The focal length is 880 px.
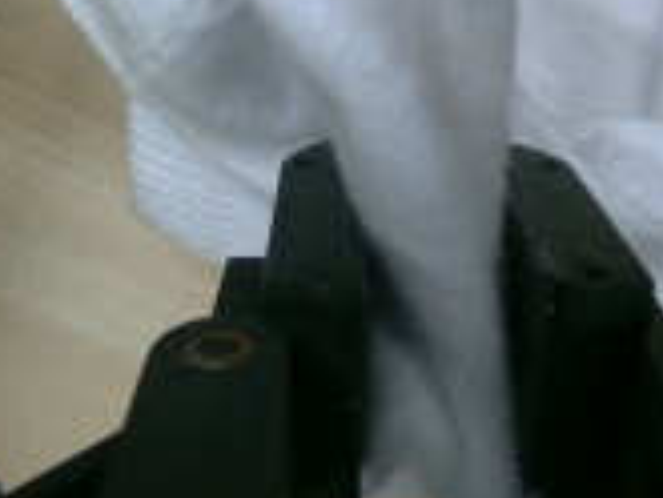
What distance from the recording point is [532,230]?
8.5 centimetres

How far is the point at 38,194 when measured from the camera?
196 mm

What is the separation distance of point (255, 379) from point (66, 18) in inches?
5.48

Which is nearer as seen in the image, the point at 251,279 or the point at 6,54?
the point at 251,279

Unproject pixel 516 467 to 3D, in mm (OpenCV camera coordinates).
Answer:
(18, 22, 89)

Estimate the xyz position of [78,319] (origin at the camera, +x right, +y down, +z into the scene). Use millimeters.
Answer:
(-58, 16, 203)

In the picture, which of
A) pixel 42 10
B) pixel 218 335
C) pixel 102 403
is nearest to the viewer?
pixel 218 335

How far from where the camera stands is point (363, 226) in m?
0.09

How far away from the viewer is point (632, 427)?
3.05 inches

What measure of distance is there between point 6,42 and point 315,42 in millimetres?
131

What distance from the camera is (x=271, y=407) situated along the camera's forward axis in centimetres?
6.6

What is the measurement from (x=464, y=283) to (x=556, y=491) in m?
0.02

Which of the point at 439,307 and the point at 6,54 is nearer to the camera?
the point at 439,307

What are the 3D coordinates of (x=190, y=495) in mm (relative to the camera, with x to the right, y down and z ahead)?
(-9, 16, 58)

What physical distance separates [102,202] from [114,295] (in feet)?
0.07

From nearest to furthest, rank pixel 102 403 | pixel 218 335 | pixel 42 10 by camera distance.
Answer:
1. pixel 218 335
2. pixel 42 10
3. pixel 102 403

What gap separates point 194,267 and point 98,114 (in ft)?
0.13

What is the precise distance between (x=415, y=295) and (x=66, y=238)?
0.427 ft

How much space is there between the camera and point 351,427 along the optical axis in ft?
0.27

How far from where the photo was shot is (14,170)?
0.19m

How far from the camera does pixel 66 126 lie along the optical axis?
0.19m

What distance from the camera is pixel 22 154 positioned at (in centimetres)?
19.3

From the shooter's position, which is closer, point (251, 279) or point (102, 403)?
point (251, 279)
